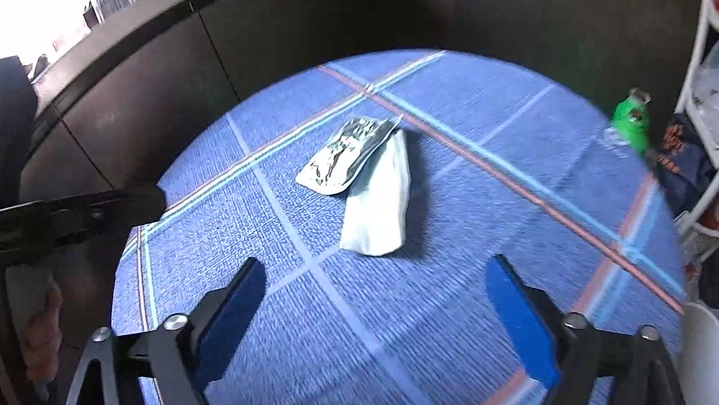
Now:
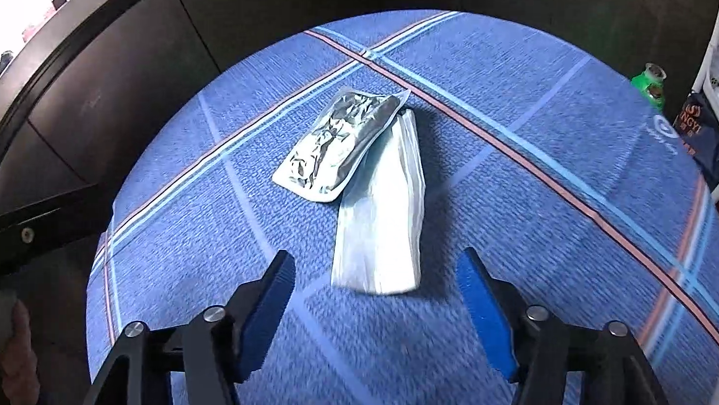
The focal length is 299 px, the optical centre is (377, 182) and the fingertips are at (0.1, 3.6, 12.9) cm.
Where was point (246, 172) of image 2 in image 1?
[272, 176]
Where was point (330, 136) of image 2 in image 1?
[341, 148]
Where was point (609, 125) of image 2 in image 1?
[563, 137]
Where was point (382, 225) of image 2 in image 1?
[378, 208]
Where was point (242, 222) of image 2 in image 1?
[270, 212]
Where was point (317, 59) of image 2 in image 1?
[329, 91]
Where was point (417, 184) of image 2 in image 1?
[403, 180]
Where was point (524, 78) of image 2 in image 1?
[494, 105]
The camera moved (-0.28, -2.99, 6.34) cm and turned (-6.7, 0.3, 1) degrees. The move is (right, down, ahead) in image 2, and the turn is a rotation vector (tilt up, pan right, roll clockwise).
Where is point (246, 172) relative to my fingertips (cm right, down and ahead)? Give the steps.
Same point in image 1: (272, 176)
Lens distortion: small
Corrected for the turn = (272, 176) rotated by (6.7, -0.3, -1) degrees = (269, 143)
Parallax in y = 143 - 172 = -29 px
Pixels from centre = 143 - 182 = -39 px
Depth = (focal length * move down - pixels from centre * move ahead) / parallax = (299 * (-2.99) - (-39) * 6.34) / (-29) = (-894.01 - (-247.26)) / (-29) = -646.75 / (-29) = 22.3 cm
Right of the camera ≈ -10.5 cm
Down from the camera ≈ -0.8 cm
Offset = (right, down, depth) - fingertips = (-10.5, -0.8, 22.3) - (0.1, 3.6, 12.9) = (-10.6, -4.4, 9.4) cm
Between the fingers? no
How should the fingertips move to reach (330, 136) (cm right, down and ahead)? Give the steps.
Same point in image 1: (341, 148)
Lens distortion: small
Corrected for the turn = (341, 148) rotated by (6.7, -0.3, -1) degrees = (338, 113)
Parallax in y = 113 - 136 = -23 px
Pixels from centre = 113 - 182 = -69 px
Depth = (focal length * move down - pixels from centre * move ahead) / parallax = (299 * (-2.99) - (-69) * 6.34) / (-23) = (-894.01 - (-437.46)) / (-23) = -456.55 / (-23) = 19.9 cm
Right of the camera = (x - centre x) * depth / focal length = (330 - 377) * 19.9 / 299 = -3.1 cm
Down from the camera = (y - centre y) * depth / focal length = (136 - 182) * 19.9 / 299 = -3.1 cm
Offset = (right, down, depth) - fingertips = (-3.1, -3.1, 19.9) - (0.1, 3.6, 12.9) = (-3.2, -6.7, 7.0) cm
Between the fingers? no
